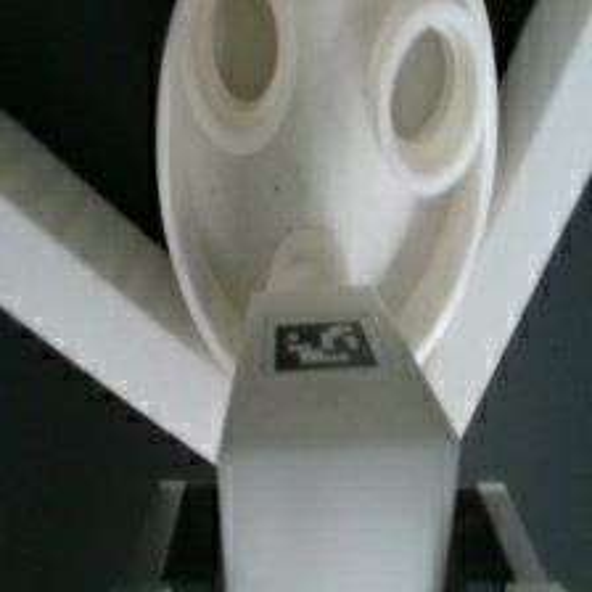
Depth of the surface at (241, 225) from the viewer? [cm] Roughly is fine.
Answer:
Around 15 centimetres.
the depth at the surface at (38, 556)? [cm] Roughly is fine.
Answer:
The depth is 19 centimetres.
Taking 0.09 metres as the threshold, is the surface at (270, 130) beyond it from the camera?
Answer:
yes
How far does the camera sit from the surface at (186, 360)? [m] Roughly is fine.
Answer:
Roughly 0.14 metres.
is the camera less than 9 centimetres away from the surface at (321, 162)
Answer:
no
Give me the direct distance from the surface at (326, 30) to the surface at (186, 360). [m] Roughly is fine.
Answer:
I'd say 0.08 metres.
